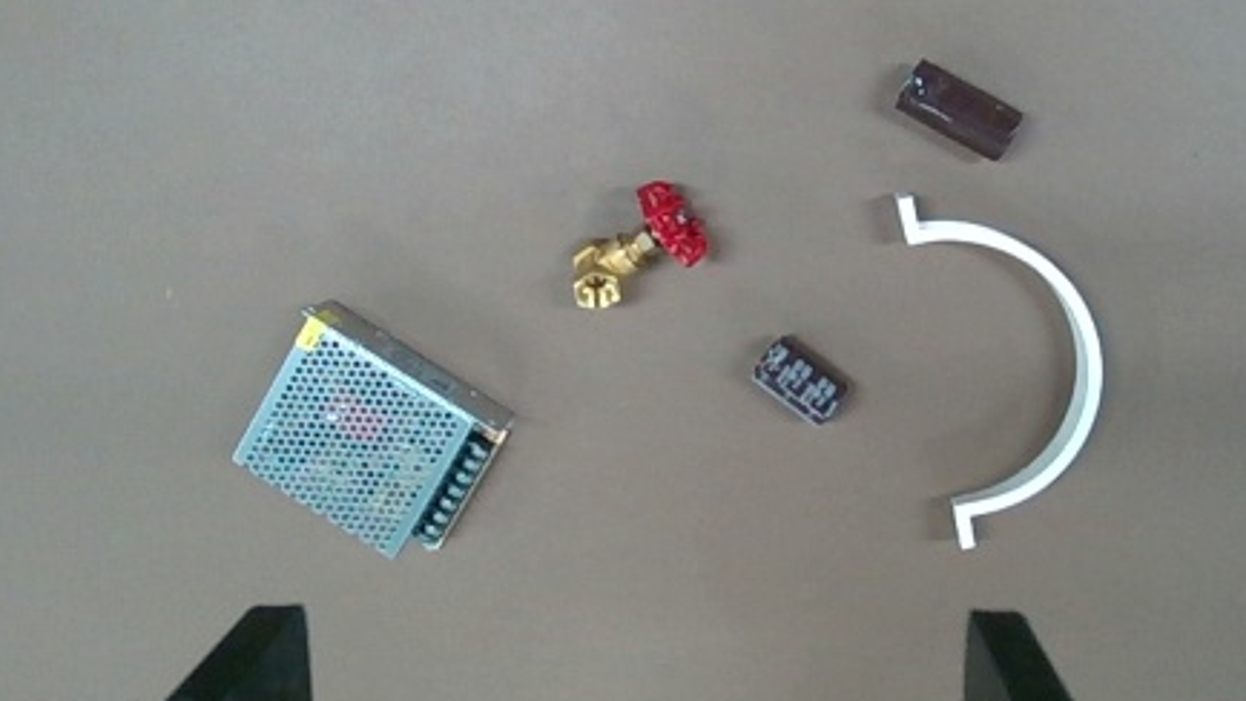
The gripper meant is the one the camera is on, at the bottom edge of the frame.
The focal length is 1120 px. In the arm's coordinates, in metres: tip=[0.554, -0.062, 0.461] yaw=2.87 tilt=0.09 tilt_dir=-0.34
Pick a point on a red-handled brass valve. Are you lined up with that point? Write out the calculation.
Red-handled brass valve: at (670, 225)
Going straight down, the gripper lands at: (761, 292)
Gap right in the picture ≈ -0.045 m
Gap up in the picture ≈ 0.040 m
Picture right, in the arm's axes = (cos(yaw), sin(yaw)) = (cos(2.87), sin(2.87)) = (-0.963, 0.268)
Picture up, in the arm's axes = (-sin(yaw), cos(yaw)) = (-0.268, -0.963)
Move = gap right × picture right + gap up × picture up = -0.045 × (-0.963, 0.268) + 0.040 × (-0.268, -0.963) = (0.033, -0.051) m
Goal = tip + move = (0.554, -0.062) + (0.033, -0.051) = (0.587, -0.113) m
Length of the move = √(0.033² + (-0.051)²) = 0.061 m
Lined up (within 0.02 m)? 0.061 ≥ 0.02, so no
